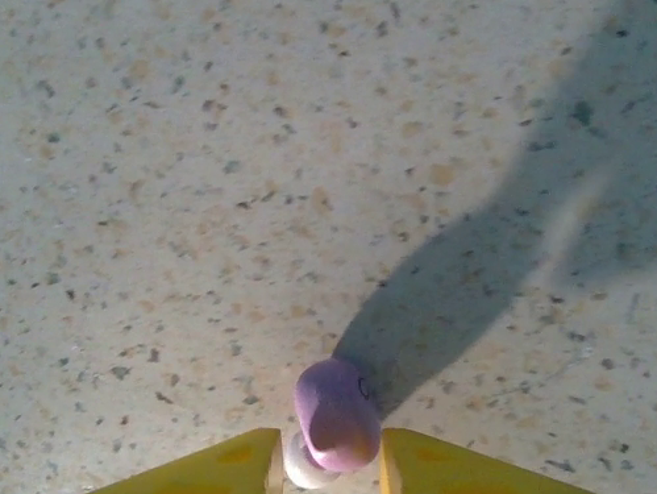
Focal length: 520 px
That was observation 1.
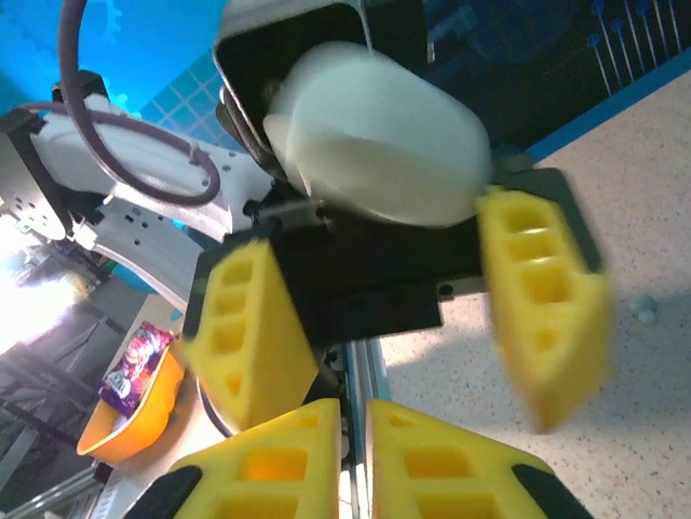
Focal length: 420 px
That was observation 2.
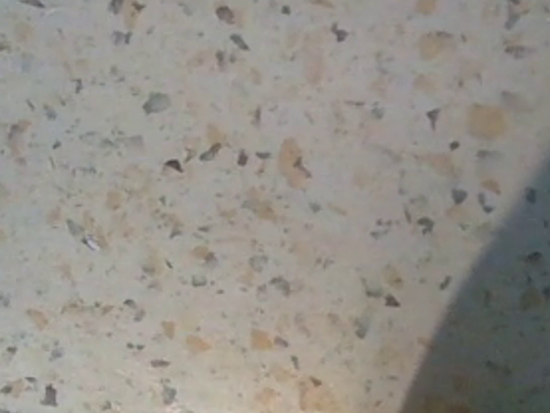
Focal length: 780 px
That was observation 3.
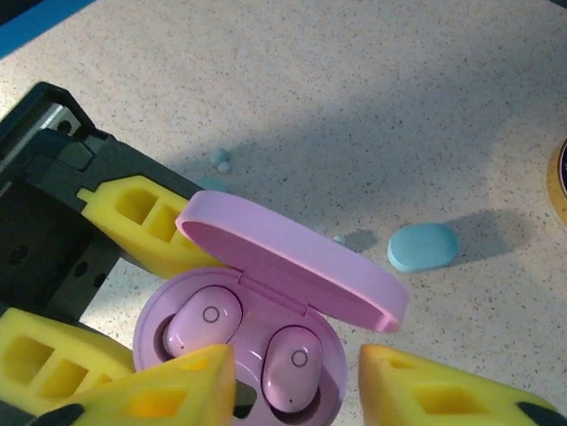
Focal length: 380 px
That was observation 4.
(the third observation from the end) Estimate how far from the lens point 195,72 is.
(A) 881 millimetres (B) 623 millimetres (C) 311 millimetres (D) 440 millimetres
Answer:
B
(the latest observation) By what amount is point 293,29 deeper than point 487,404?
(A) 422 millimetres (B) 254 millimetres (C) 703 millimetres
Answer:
A
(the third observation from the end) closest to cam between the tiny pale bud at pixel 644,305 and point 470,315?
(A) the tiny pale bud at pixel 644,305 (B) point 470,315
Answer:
A
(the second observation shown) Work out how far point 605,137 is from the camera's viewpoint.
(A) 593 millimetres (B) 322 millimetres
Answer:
A
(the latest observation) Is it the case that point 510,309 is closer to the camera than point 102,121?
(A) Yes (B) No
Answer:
A
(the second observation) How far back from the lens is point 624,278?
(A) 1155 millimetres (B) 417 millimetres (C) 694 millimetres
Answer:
B
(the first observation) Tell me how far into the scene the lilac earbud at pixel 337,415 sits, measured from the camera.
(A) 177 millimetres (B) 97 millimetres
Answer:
B
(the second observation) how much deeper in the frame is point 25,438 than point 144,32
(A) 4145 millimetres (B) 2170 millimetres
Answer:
B
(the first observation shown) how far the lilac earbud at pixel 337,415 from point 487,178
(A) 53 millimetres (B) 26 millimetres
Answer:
A
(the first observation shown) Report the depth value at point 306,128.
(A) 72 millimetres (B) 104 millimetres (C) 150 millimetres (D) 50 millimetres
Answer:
B
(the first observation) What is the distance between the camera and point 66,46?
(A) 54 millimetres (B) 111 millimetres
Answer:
B
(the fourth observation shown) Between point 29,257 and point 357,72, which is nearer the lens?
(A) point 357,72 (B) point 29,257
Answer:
B
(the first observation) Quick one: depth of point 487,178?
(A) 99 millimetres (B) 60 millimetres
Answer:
A
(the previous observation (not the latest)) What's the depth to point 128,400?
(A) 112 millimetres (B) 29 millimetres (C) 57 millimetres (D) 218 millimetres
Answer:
A
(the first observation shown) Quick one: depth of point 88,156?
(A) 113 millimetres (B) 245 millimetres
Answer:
A
